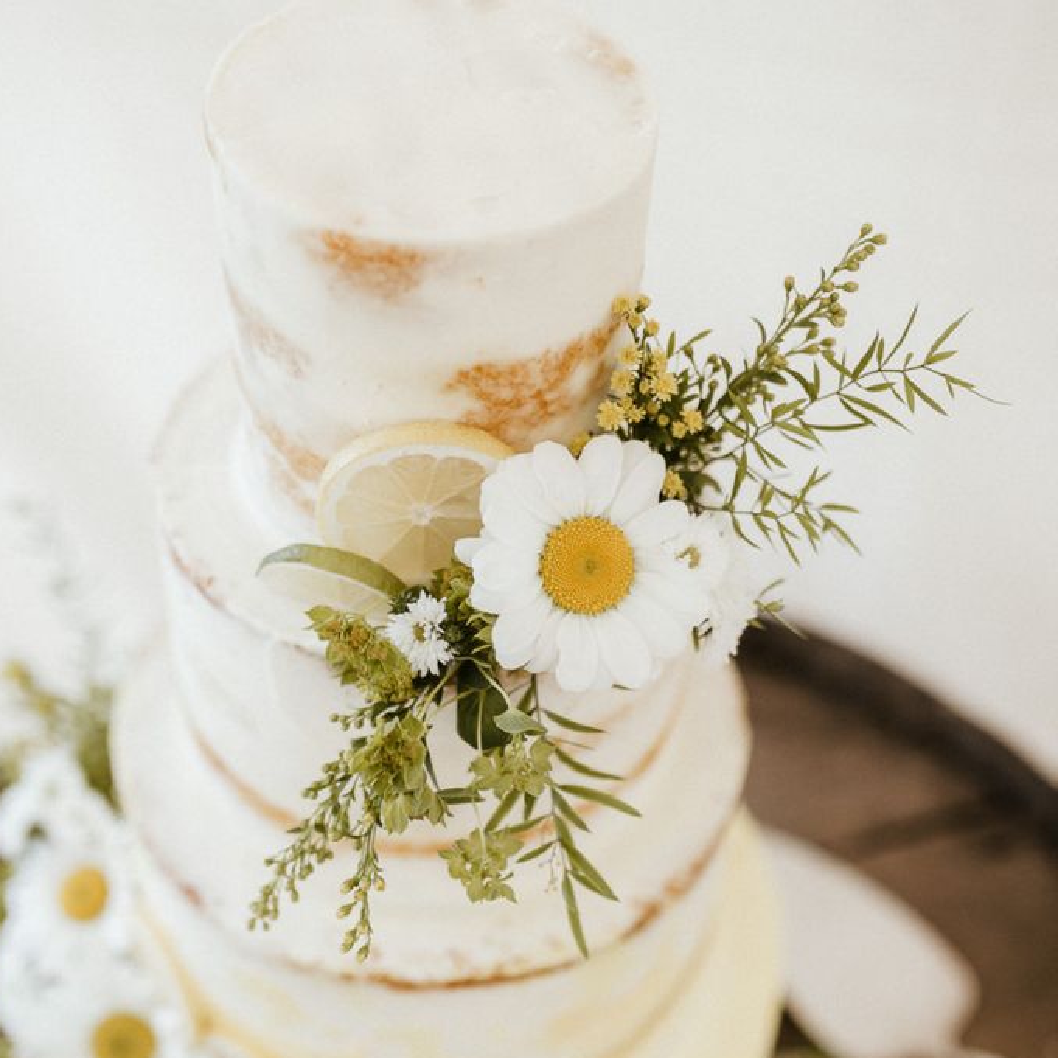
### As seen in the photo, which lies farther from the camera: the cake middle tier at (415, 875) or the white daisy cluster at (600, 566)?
The cake middle tier is further away.

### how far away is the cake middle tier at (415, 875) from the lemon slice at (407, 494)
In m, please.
Around 0.151 meters, point to point.

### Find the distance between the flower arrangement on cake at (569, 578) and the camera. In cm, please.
Roughly 47.8 centimeters from the viewpoint.

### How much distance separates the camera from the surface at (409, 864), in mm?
596 millimeters from the camera.

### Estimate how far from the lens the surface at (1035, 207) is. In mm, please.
750 millimeters or so.

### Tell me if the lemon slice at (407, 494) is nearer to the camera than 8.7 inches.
no

